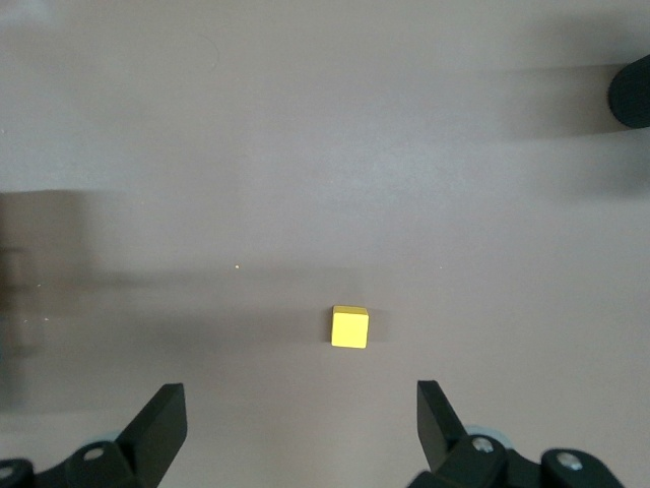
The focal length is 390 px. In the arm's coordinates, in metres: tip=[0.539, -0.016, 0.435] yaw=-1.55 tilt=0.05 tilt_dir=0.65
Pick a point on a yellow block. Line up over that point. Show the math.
Yellow block: pixel (350, 319)
Going straight down, the gripper lands at: (326, 263)
Offset right in the picture ~ 0.034 m
Offset up in the picture ~ -0.075 m
Picture right, in the arm's axes = (cos(yaw), sin(yaw)) = (cos(-1.55), sin(-1.55)) = (0.021, -1.000)
Picture up, in the arm's axes = (-sin(yaw), cos(yaw)) = (1.000, 0.021)
Move = offset right * picture right + offset up * picture up = 0.034 * (0.021, -1.000) + (-0.075) * (1.000, 0.021) = (-0.074, -0.036) m
Goal = tip + move = (0.539, -0.016) + (-0.074, -0.036) = (0.465, -0.052) m
Distance to move = sqrt((-0.074)**2 + (-0.036)**2) = 0.082 m
Lined up before the move (within 0.02 m)? 0.082 >= 0.02, so no
